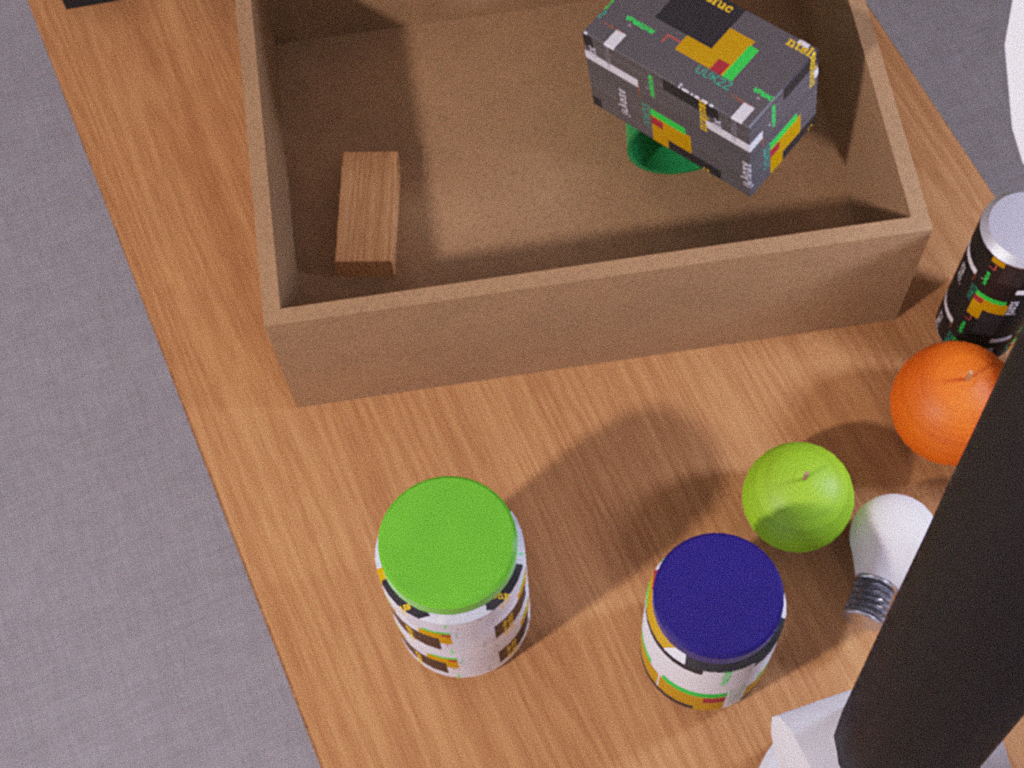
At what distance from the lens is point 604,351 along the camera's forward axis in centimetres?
102.7

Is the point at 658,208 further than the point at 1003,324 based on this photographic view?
Yes

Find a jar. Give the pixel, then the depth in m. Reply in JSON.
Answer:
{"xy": [455, 575], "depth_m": 0.837}

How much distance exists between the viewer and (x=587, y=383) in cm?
103.7

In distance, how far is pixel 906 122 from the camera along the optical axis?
1.111 metres

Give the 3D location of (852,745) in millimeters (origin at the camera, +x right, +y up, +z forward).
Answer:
(153, -163, 711)

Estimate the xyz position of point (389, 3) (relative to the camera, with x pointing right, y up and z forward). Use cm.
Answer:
(-8.8, 27.2, 113.1)

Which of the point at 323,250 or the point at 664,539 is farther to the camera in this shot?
the point at 323,250

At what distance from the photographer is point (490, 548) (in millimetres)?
843

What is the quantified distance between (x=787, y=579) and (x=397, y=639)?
244 mm

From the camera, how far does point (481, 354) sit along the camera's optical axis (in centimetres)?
100.5

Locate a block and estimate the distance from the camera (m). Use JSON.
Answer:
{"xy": [368, 214], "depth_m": 1.066}

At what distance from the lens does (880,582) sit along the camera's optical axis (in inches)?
36.89

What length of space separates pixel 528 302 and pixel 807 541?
220 mm

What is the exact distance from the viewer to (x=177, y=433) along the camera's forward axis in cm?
187.7

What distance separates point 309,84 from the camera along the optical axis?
1139 mm

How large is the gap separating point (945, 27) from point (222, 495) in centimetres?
141.1

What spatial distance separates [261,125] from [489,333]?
0.633 feet

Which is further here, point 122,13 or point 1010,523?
point 122,13
